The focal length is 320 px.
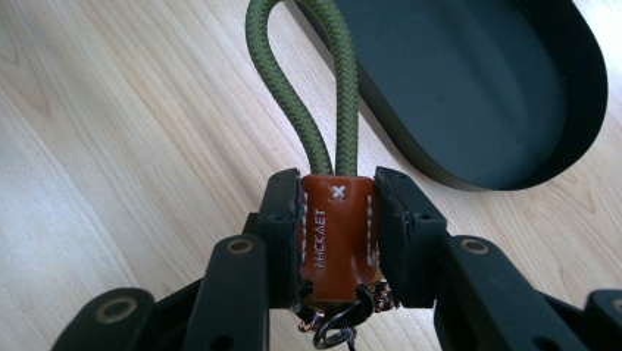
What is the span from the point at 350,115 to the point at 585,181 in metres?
0.248

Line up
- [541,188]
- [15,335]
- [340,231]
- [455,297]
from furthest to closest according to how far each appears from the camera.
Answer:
[541,188] > [15,335] > [340,231] > [455,297]

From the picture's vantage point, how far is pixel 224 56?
8.88 inches

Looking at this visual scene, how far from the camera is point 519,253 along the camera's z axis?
23.1 cm

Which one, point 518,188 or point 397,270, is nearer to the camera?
point 397,270

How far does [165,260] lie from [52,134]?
0.113 m

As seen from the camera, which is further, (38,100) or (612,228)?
(612,228)

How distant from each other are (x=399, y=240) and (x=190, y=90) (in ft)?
0.631

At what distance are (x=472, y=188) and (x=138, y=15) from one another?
10.25 inches

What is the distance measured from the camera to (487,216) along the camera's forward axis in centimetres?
23.2

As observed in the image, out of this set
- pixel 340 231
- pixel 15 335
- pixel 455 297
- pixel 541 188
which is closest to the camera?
pixel 455 297

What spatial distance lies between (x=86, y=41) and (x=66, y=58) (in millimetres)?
17

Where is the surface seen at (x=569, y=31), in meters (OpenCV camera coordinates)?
(0.188, -0.105, 0.231)

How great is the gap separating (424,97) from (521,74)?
82 mm

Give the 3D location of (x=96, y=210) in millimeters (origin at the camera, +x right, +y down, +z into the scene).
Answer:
(-140, 23, 207)

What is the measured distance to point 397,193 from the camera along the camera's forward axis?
0.284ft

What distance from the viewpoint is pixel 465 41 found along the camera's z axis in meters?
0.243

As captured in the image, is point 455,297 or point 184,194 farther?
point 184,194

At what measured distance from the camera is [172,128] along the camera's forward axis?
0.712 ft

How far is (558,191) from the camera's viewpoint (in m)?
0.239

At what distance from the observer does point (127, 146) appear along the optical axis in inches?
8.39

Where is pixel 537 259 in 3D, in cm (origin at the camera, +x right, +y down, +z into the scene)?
(16.5, 6.1, 23.2)

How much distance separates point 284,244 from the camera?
76 mm
